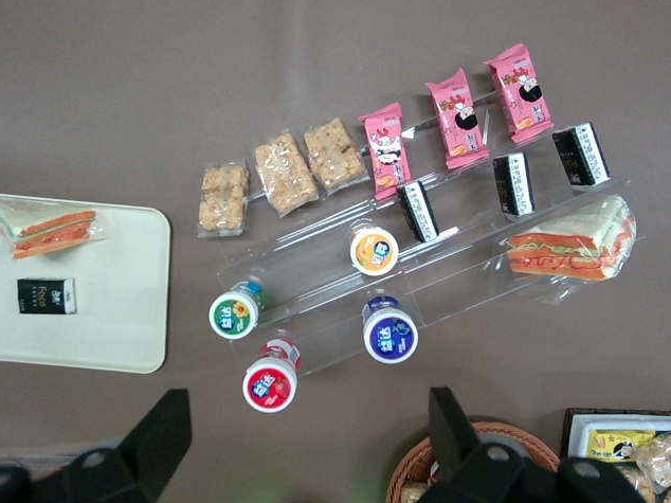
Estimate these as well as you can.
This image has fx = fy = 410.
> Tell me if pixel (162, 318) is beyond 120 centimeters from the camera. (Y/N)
N
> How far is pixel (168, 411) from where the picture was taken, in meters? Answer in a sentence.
Pixel (168, 411) has a depth from the camera of 0.121 meters.
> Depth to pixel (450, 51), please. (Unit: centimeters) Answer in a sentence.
The distance between the lens and pixel (450, 51) is 60.3 centimeters.
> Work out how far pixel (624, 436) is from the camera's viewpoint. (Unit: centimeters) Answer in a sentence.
From the viewpoint of this photo, pixel (624, 436) is 63.3 centimeters away.
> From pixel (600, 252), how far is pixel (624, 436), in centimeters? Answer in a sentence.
A string stretched from pixel (600, 252) to pixel (624, 436) would measure 43.7 centimeters.
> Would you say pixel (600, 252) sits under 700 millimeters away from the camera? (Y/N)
Y
